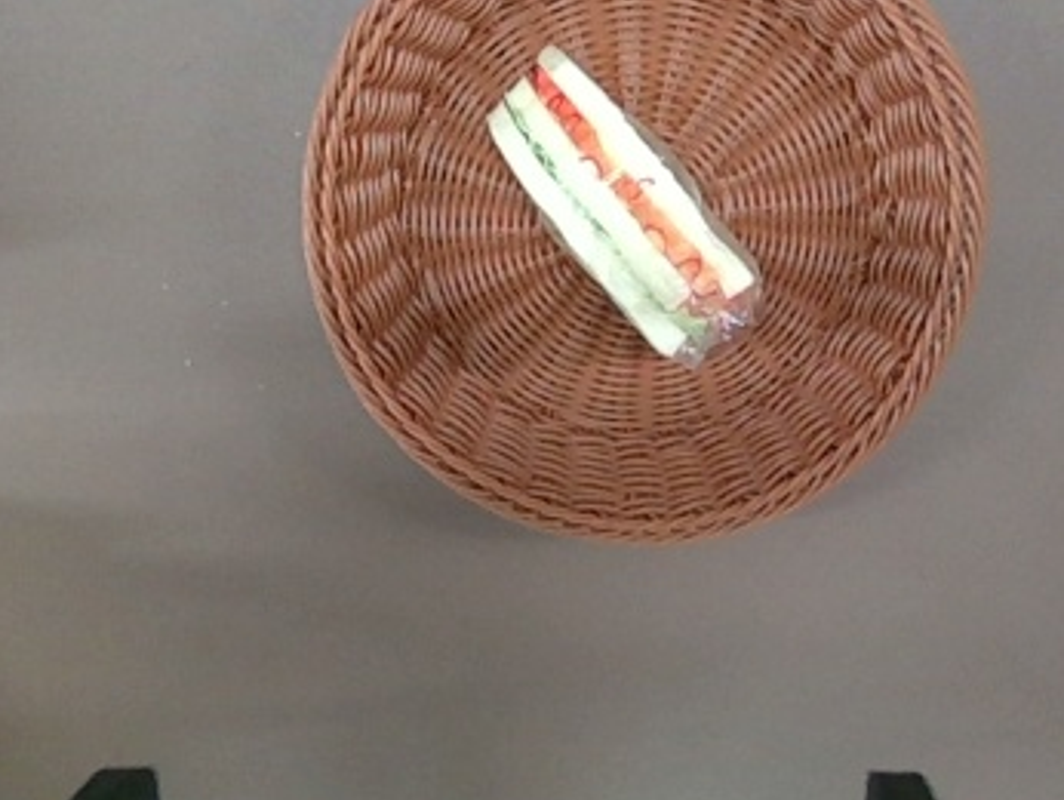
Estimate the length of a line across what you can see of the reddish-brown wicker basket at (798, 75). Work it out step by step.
True size ~ 28.8 cm
Edge pixels: (305, 201), (982, 201)
Size in pixels = 982 - 305 = 677 px
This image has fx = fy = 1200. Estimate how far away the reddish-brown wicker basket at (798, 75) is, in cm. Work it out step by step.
Distance = focal length * true size / size in pixels = 1200 * 28.8 / 677 = 51.0 cm
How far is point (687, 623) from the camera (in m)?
0.630
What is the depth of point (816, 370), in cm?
56.9
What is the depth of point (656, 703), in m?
0.645
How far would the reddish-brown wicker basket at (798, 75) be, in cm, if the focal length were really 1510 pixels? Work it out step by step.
Distance = focal length * true size / size in pixels = 1510 * 28.8 / 677 = 64.2 cm
